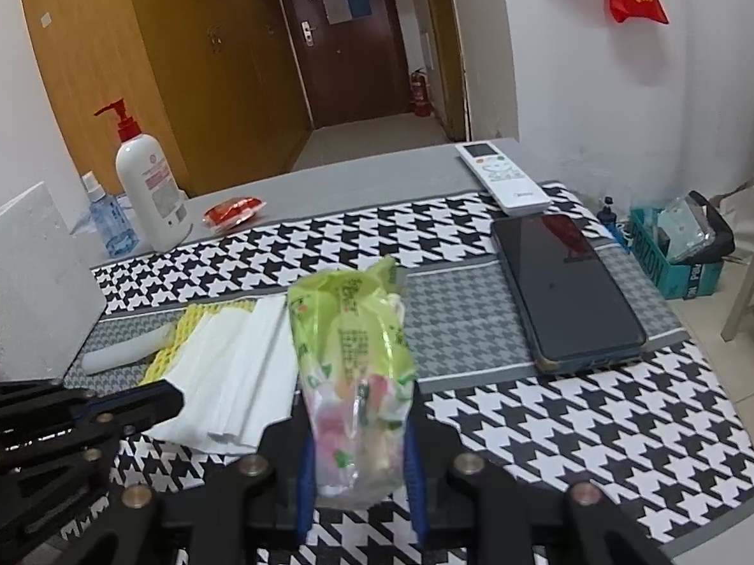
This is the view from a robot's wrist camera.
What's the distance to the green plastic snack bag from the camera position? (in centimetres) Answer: 10.9
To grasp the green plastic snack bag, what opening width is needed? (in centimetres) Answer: 3.3
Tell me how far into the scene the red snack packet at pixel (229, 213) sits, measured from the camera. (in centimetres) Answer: 42.9
